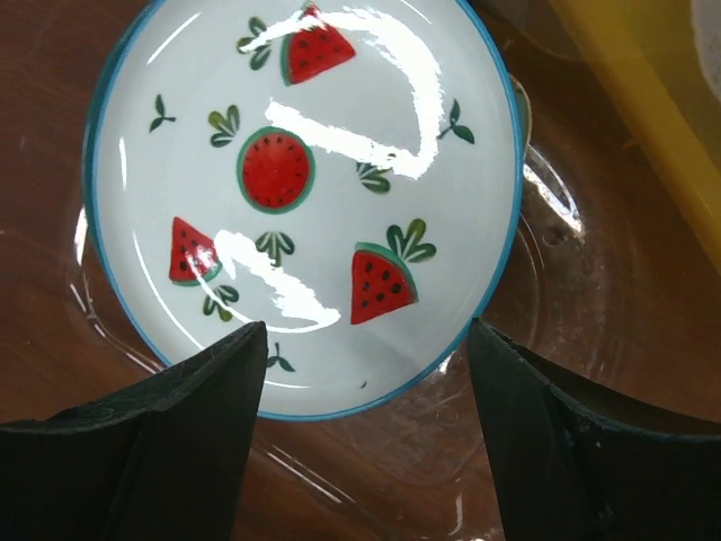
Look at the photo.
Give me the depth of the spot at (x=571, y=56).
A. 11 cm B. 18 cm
B
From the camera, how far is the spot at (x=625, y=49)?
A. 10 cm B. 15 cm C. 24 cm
B
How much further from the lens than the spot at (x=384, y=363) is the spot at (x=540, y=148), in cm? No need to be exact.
4 cm
